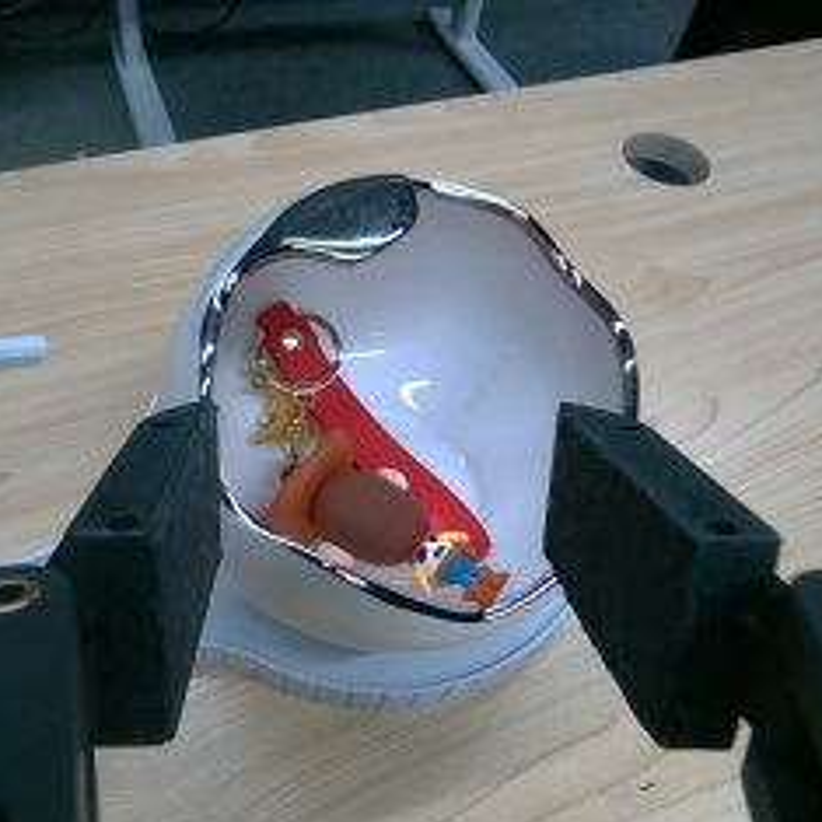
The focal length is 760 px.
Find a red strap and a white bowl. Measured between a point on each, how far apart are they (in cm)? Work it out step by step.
Red strap: pixel (302, 362), depth ≈ 25.9 cm
White bowl: pixel (480, 334), depth ≈ 25.8 cm
Offset in the image plane ≈ 6.1 cm
Depth offset = 25.9 − 25.8 = 0.1 cm
Distance = √(offset in the image plane² + depth offset²) = √(6.1² + 0.1²) = 6.1 cm
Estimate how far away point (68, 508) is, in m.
0.27
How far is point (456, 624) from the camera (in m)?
0.18
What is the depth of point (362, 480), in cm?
22.9
